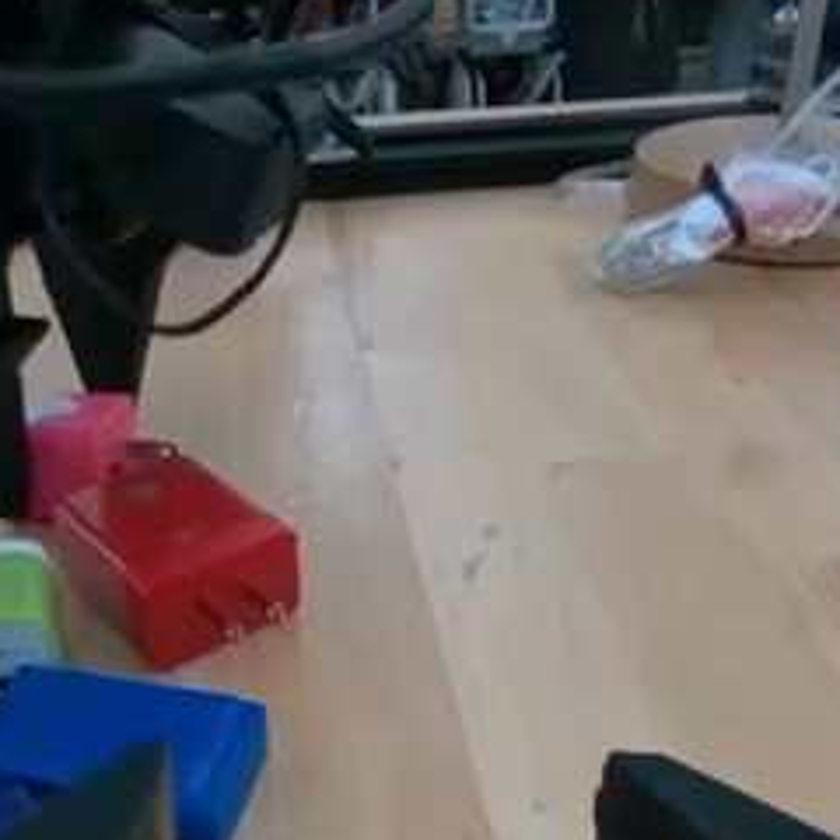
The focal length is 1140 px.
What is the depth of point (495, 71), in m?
2.07
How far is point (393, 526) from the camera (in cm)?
34.4
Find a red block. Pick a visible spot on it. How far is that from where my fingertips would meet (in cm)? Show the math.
Where the fingertips would meet: at (381, 785), depth ≈ 10.9 cm
Red block: at (176, 554), depth ≈ 29.0 cm
Ahead = object depth - fingertip depth = 29.0 - 10.9 = 18.1 cm
Right of the fingertips ≈ -3.5 cm
Down from the fingertips ≈ -2.8 cm
Straight-line distance = √(ahead² + right² + down²) = √(18.1² + (-3.5)² + (-2.8)²) = 18.6 cm
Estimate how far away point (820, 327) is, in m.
0.44
